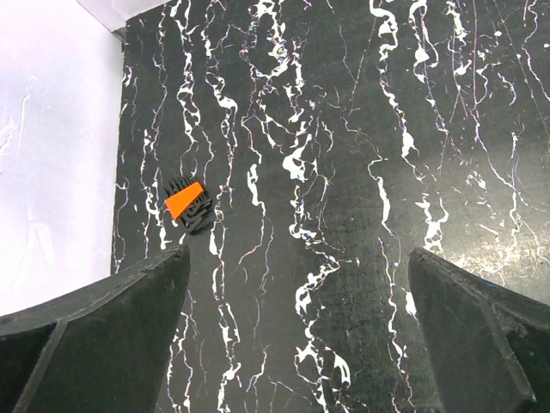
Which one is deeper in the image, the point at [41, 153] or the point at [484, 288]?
the point at [41, 153]
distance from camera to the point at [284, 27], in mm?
495 mm
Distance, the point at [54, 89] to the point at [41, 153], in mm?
102 mm
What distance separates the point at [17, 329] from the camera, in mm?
70 mm
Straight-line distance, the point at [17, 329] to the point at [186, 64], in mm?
533 mm
